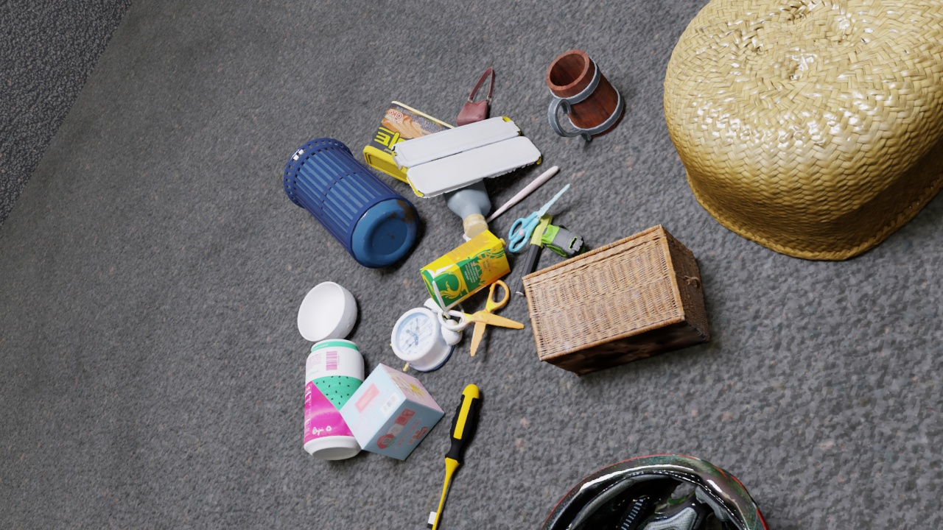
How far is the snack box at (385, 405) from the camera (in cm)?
94.4
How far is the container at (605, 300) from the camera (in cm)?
80.5
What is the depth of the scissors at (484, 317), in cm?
95.3
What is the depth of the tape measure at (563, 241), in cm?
91.4
